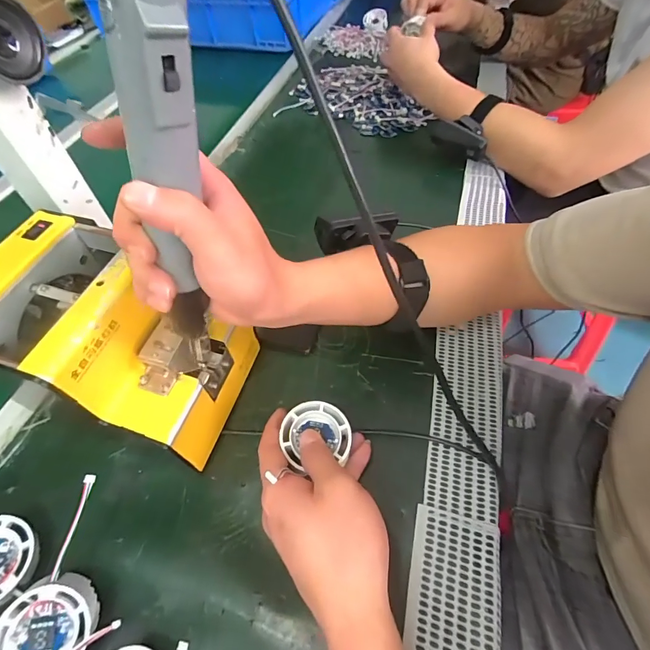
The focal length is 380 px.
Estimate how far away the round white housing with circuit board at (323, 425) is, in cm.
29.3
